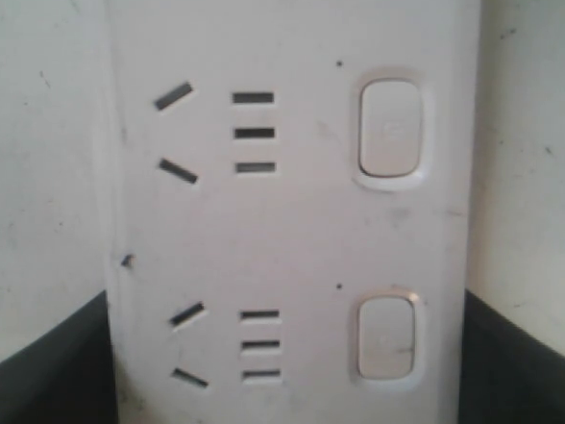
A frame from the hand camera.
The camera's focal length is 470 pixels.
**does the spot at 486,64 exceed 20 cm in distance from the camera**
no

**does the power strip at 292,238 exceed 15 cm in distance from the camera**
no

**does the spot at 76,144 exceed 8 cm in distance from the camera**
yes

**does the spot at 481,186 exceed 30 cm in distance from the camera**
no

**does the spot at 146,197 exceed 5.8 cm in distance from the camera**
yes

**does the spot at 500,62 exceed 4 cm in distance from the camera**
yes

**Along the viewing direction, how far away is the spot at 76,276?**
11.5 cm

**Give the 3D distance separating the spot at 76,144 and the power strip at 292,238.**
5.9 cm

